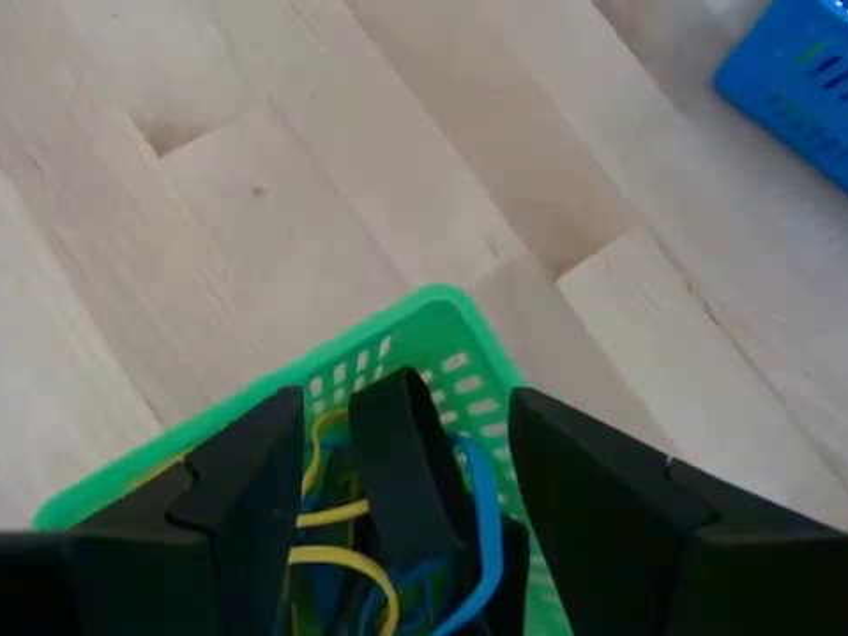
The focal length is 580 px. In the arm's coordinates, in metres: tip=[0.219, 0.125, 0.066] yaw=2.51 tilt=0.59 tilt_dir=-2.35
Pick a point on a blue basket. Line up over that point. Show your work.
Blue basket: at (818, 80)
Spot straight below the gripper: (382, 421)
Offset right in the picture ~ 0.161 m
Offset up in the picture ~ 0.122 m
Picture right, in the arm's axes = (cos(yaw), sin(yaw)) = (cos(2.51), sin(2.51)) = (-0.807, 0.590)
Picture up, in the arm's axes = (-sin(yaw), cos(yaw)) = (-0.590, -0.807)
Move = offset right * picture right + offset up * picture up = 0.161 * (-0.807, 0.590) + 0.122 * (-0.590, -0.807) = (-0.202, -0.003) m
Target = tip + move = (0.219, 0.125) + (-0.202, -0.003) = (0.017, 0.122) m
Length of the move = sqrt((-0.202)**2 + (-0.003)**2) = 0.202 m
Lined up before moving (within 0.02 m)? 0.202 >= 0.02, so no
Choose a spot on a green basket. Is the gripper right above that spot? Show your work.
Green basket: at (430, 334)
Spot straight below the gripper: (382, 421)
Offset right in the picture ~ 0.011 m
Offset up in the picture ~ 0.023 m
Picture right, in the arm's axes = (cos(yaw), sin(yaw)) = (cos(2.51), sin(2.51)) = (-0.807, 0.590)
Picture up, in the arm's axes = (-sin(yaw), cos(yaw)) = (-0.590, -0.807)
Move = offset right * picture right + offset up * picture up = 0.011 * (-0.807, 0.590) + 0.023 * (-0.590, -0.807) = (-0.022, -0.012) m
Target = tip + move = (0.219, 0.125) + (-0.022, -0.012) = (0.197, 0.113) m
Length of the move = sqrt((-0.022)**2 + (-0.012)**2) = 0.025 m
Lined up (within 0.02 m)? 0.025 >= 0.02, so no
